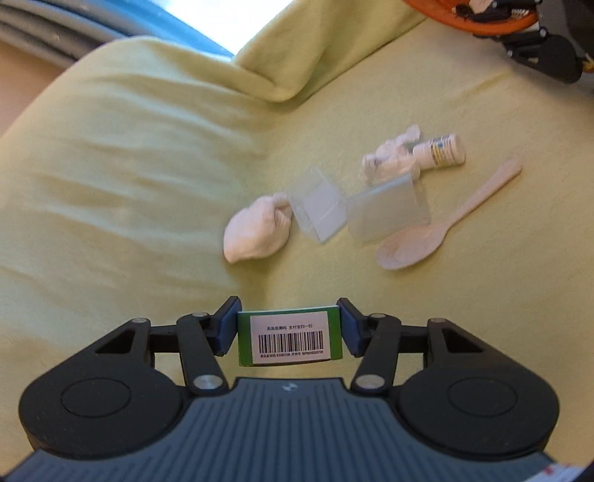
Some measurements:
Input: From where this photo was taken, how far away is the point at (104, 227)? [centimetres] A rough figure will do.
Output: Somewhere near 23 centimetres.
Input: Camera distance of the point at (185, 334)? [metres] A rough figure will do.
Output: Looks like 0.08 metres.
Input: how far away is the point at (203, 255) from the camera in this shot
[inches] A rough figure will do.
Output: 12 inches.
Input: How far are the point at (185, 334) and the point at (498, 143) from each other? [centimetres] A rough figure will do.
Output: Around 27 centimetres, point to point.
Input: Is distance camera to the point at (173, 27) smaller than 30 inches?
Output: yes
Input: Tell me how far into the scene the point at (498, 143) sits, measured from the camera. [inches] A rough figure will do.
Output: Depth: 7 inches.
